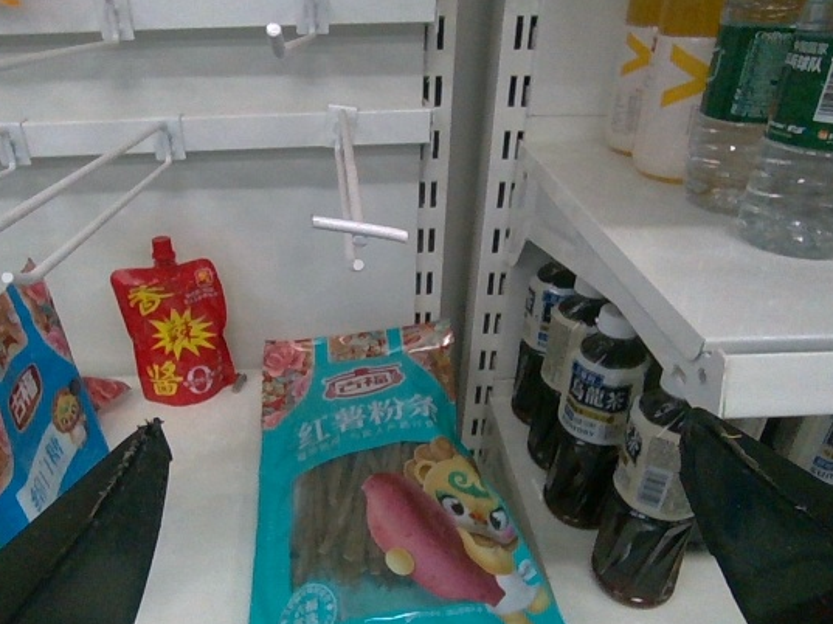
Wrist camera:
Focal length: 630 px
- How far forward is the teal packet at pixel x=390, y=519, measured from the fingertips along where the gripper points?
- ~22.7 cm
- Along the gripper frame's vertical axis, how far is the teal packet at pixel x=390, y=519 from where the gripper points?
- 28.0 cm down
